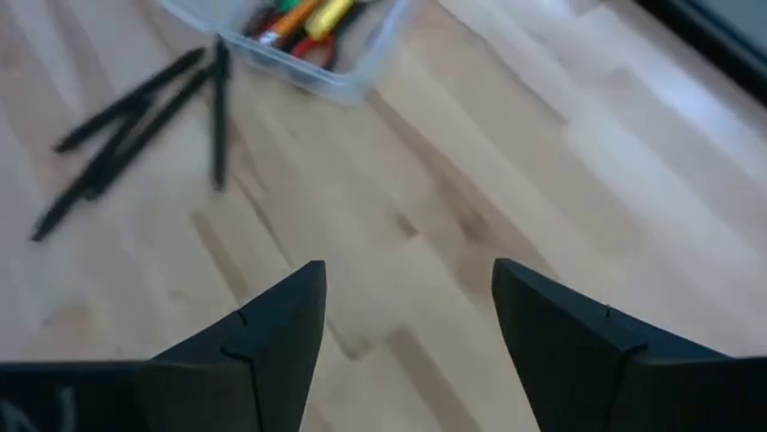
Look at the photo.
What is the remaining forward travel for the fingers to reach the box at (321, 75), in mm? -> about 219 mm
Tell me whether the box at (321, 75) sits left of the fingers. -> yes
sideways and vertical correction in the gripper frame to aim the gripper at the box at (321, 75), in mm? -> left 57 mm, up 52 mm
